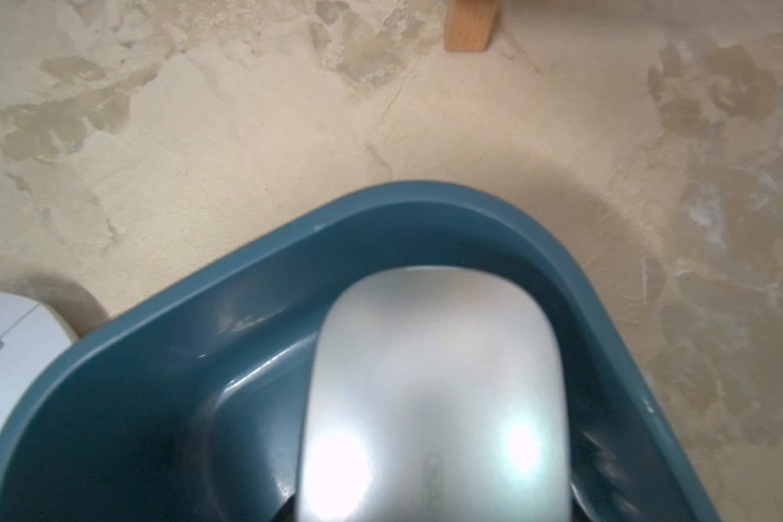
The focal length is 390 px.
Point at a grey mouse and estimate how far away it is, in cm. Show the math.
Location: (433, 506)
Opposite edges: (301, 457), (569, 457)
Size in the image = 569 - 301 = 268 px
True size ≈ 4.9 cm
Depth = focal length * true size / size in the image = 390 * 4.9 / 268 = 7.1 cm
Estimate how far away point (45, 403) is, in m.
0.097
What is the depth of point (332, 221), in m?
0.099
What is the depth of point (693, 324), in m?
0.163
